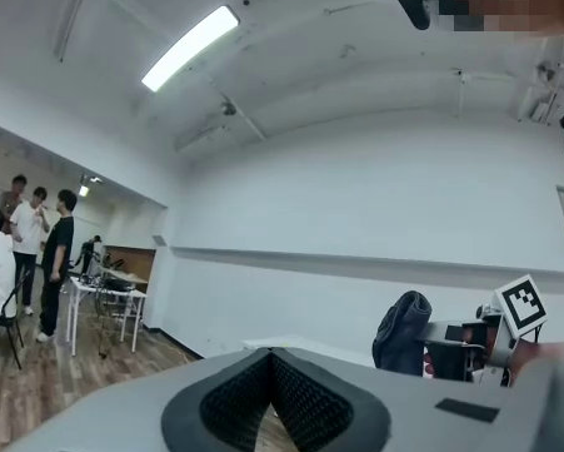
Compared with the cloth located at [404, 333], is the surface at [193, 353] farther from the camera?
Yes.
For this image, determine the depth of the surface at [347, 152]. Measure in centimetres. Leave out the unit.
188
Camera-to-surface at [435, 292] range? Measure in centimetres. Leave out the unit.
120
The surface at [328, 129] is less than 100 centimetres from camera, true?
No.
